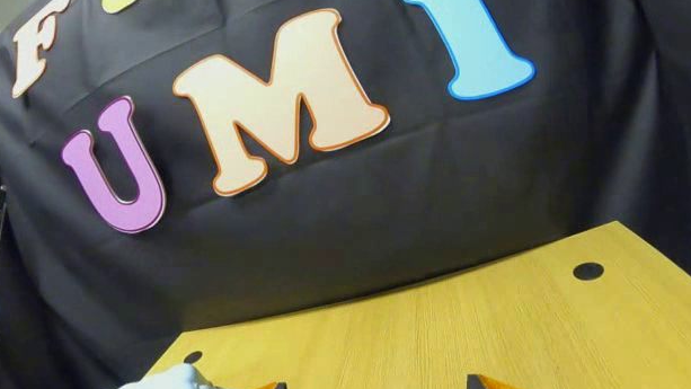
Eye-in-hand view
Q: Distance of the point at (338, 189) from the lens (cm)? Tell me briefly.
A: The camera sees the point at (338, 189) at a depth of 68.1 cm.
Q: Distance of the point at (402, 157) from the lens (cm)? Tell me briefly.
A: The distance between the lens and the point at (402, 157) is 65.1 cm.
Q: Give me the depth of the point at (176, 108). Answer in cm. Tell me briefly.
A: The point at (176, 108) sits 68.5 cm from the camera.
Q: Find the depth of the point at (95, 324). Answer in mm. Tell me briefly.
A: Relative to the camera, the point at (95, 324) sits at a depth of 791 mm.
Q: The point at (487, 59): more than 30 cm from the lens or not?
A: yes
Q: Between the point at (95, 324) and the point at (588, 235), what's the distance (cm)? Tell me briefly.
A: The straight-line distance between the point at (95, 324) and the point at (588, 235) is 129.9 cm.
